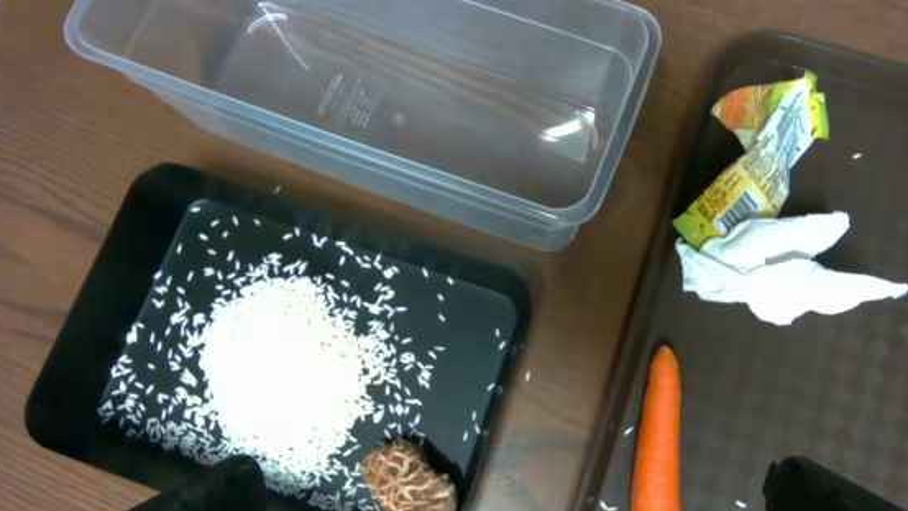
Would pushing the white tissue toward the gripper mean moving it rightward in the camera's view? no
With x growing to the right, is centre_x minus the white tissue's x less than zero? yes
